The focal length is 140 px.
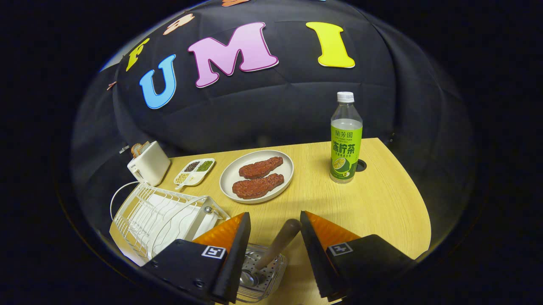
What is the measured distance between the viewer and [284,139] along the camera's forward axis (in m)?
0.554

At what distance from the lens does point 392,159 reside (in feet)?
0.901

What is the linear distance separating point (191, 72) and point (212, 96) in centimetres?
18.0

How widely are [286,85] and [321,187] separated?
0.405m

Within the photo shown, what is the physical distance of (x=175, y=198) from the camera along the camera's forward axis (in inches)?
12.79

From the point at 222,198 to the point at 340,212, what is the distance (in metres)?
0.268

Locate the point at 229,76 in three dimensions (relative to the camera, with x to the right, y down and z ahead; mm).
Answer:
(-171, -355, 416)

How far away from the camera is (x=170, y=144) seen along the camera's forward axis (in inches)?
24.80

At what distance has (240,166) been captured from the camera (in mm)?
403

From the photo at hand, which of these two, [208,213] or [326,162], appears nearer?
[208,213]

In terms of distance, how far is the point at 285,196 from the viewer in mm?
285

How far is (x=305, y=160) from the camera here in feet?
1.225

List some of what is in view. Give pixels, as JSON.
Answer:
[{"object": "wooden-handled spoon", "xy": [271, 250]}]

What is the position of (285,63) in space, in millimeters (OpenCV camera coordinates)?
(38, -384, 381)

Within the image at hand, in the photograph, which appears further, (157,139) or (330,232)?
(157,139)

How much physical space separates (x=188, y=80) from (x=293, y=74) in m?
0.433

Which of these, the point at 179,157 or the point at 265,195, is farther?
the point at 179,157

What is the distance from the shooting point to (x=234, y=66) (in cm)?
38.9
